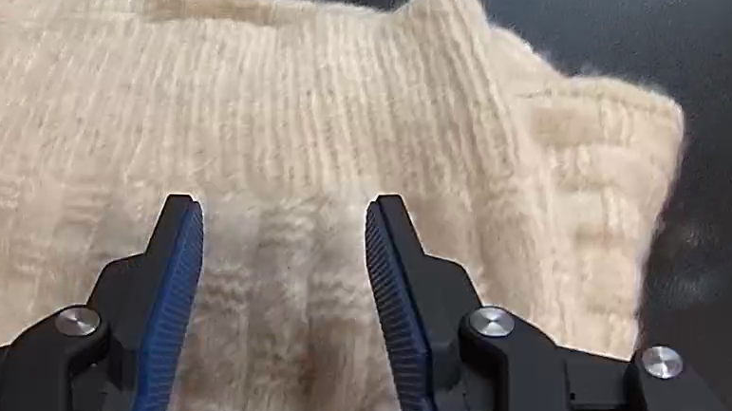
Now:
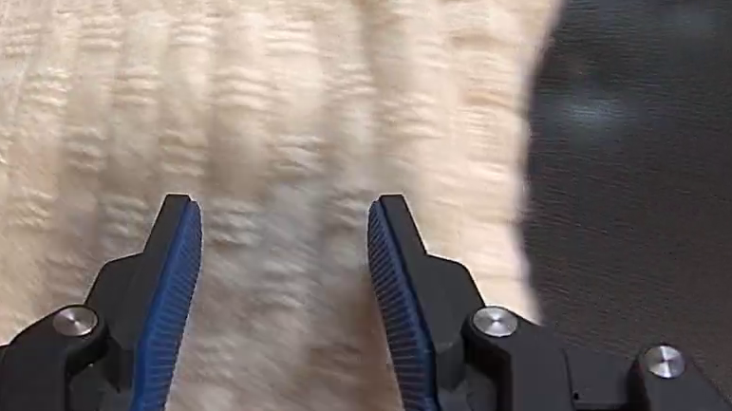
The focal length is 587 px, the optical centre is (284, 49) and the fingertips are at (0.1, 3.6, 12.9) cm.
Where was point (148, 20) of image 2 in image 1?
[235, 205]
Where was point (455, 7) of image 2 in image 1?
[576, 197]
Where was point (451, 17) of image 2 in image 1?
[572, 211]
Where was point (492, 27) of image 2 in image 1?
[614, 221]
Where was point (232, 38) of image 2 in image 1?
[331, 236]
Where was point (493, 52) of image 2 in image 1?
[614, 251]
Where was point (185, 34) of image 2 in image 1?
[278, 228]
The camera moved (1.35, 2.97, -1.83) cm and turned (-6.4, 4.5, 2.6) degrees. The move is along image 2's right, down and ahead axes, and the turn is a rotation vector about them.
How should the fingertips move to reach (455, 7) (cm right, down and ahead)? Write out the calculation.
Same point in image 1: (576, 197)
Lens distortion: too large to triangulate
Depth ≈ 16.3 cm
Right of the camera ≈ 4.9 cm
Down from the camera ≈ -1.2 cm
From the fingertips = (right, down, depth) - fingertips = (4.9, -1.2, 16.3) - (0.1, 3.6, 12.9) = (4.8, -4.8, 3.4) cm
Between the fingers? no
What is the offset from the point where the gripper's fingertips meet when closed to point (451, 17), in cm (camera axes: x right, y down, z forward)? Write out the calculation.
Same point in image 1: (572, 211)
Lens distortion: too large to triangulate
Depth ≈ 16.2 cm
Right of the camera ≈ 4.8 cm
Down from the camera ≈ -0.9 cm
From the fingertips = (right, down, depth) - fingertips = (4.8, -0.9, 16.2) - (0.1, 3.6, 12.9) = (4.7, -4.5, 3.3) cm
Between the fingers? no
